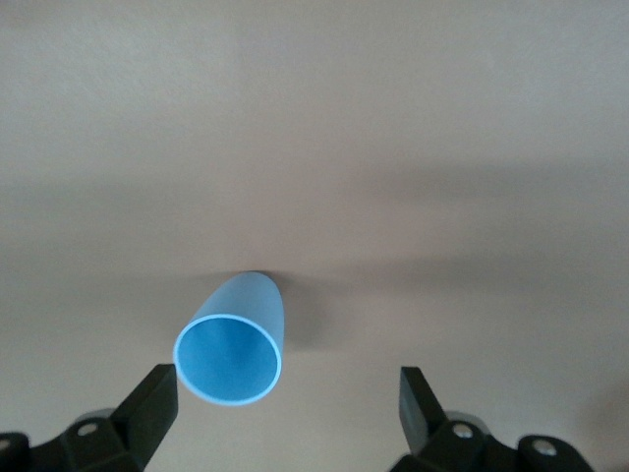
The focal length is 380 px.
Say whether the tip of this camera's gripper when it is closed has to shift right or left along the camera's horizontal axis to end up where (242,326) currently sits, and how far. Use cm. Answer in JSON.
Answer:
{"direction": "left", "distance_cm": 6.1}

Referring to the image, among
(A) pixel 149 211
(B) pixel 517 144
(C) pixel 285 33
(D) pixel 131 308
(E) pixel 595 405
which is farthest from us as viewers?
(E) pixel 595 405

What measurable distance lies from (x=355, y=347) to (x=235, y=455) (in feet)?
0.672

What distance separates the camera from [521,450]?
0.097 meters

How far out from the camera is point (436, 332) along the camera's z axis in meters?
0.386

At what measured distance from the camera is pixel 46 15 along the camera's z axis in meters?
0.300

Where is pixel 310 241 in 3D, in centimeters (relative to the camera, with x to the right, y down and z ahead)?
(-0.6, 0.4, 35.7)

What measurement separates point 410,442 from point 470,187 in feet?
0.847

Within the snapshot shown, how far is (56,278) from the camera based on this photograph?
1.230 feet

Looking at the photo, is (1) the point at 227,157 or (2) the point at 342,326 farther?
(2) the point at 342,326

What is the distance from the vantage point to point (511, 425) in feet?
1.389

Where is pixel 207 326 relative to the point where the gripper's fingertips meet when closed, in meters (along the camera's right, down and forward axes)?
(-0.084, 0.018, 0.166)

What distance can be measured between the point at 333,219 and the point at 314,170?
0.048 metres

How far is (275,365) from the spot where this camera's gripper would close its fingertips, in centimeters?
13.4

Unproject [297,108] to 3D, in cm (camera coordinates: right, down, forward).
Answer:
(-1.7, -10.8, 31.9)

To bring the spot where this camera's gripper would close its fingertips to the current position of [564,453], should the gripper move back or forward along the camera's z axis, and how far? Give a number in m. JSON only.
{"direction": "back", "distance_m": 0.071}

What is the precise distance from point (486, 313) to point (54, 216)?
0.426m

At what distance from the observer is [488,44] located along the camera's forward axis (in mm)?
300

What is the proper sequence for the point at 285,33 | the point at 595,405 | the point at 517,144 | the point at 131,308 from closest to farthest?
the point at 285,33
the point at 517,144
the point at 131,308
the point at 595,405

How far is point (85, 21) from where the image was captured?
0.301 meters

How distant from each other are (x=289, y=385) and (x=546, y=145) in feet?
1.123

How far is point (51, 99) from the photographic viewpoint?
1.052 ft

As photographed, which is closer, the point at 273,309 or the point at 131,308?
the point at 273,309

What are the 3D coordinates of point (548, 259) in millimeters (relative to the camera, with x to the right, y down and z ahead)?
(220, 20, 358)

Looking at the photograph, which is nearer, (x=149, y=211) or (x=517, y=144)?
(x=517, y=144)

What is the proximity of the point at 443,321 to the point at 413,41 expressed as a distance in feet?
0.846

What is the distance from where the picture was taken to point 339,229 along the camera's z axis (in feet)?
1.157
